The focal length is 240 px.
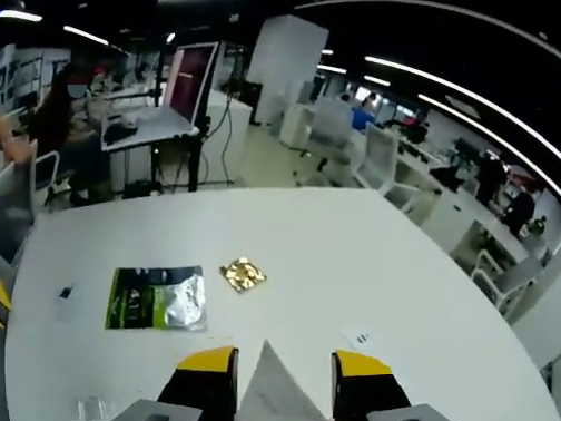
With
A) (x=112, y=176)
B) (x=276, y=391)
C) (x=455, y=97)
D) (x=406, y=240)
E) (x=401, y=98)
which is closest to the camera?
(x=276, y=391)

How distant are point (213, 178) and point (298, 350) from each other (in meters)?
1.96

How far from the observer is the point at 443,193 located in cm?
173.4

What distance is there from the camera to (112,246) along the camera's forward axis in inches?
13.98

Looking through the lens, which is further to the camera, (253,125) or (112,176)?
(253,125)

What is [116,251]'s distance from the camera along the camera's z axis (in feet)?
1.14

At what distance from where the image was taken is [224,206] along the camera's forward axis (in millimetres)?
551

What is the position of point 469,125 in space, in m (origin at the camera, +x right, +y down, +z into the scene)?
(3.656, -1.852, 3.320)

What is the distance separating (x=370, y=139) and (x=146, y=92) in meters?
1.63

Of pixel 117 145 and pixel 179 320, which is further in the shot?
pixel 117 145

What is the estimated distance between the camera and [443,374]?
0.28m

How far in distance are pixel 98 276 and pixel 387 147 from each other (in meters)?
1.76

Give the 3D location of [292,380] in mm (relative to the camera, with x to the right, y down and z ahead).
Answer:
(6, 87, 98)

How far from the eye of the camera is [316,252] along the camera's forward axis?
49.9 cm

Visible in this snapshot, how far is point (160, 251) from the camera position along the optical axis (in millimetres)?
383

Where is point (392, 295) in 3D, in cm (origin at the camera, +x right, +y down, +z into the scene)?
(24.3, 17.7, 44.3)

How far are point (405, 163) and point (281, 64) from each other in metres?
3.05

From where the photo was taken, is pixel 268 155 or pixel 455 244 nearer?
pixel 455 244

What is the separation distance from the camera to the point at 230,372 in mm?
72

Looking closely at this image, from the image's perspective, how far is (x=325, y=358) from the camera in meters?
0.29

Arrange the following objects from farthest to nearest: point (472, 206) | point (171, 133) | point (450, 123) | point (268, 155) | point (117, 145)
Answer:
point (450, 123), point (268, 155), point (472, 206), point (171, 133), point (117, 145)

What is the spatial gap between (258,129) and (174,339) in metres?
4.11

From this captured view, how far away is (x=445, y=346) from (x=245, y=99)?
4422 mm
